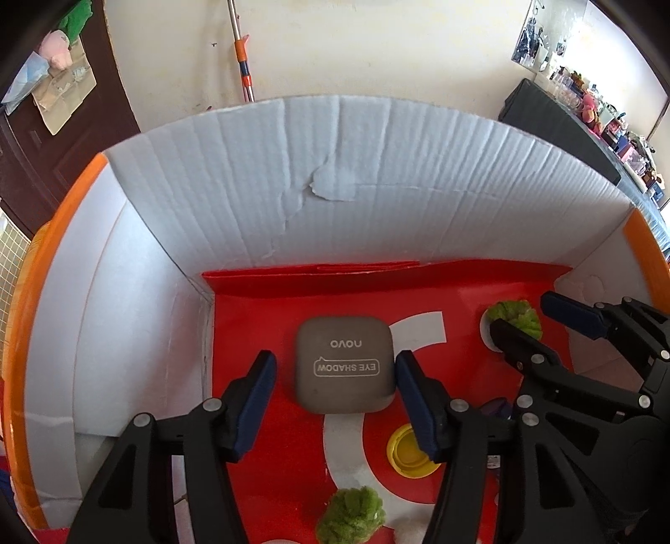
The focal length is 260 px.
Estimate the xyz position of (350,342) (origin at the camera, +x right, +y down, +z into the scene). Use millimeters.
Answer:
(7, 24, 117)

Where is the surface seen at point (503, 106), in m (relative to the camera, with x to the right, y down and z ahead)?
(0.797, -0.874, 0.781)

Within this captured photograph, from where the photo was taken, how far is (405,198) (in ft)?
0.309

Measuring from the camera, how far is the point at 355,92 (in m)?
0.862

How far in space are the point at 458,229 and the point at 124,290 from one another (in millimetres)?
142

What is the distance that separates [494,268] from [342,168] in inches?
4.87

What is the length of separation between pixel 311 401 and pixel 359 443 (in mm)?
53

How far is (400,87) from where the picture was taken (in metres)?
0.822

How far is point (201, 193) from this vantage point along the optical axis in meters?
0.076

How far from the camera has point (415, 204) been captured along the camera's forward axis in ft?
0.318

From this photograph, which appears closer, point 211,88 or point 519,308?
point 519,308

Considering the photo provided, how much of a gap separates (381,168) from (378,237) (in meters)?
0.040

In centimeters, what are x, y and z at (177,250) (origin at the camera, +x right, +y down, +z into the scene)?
(-7.0, -1.8, 9.8)

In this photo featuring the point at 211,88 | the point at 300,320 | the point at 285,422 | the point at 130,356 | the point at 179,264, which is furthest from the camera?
the point at 211,88

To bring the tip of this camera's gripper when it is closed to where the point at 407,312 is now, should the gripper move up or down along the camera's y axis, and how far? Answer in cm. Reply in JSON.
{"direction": "up", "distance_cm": 2.1}

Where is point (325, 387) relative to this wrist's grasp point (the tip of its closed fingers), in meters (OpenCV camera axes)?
(-0.004, 0.007, -0.026)

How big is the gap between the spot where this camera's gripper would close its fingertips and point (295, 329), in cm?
3.3

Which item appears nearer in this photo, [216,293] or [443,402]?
[443,402]

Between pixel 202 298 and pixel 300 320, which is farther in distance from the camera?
pixel 300 320

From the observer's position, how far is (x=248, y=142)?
6.5 cm

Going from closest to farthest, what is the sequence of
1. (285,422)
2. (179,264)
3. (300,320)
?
(179,264), (285,422), (300,320)

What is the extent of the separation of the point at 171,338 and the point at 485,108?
1387 millimetres

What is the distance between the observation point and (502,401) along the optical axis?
0.109 m

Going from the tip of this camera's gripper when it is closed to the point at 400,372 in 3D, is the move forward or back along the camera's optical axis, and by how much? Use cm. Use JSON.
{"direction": "back", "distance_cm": 2.4}

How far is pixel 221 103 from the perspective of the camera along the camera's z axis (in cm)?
86.2

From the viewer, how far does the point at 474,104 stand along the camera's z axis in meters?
0.827

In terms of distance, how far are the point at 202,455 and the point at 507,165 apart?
0.144 meters
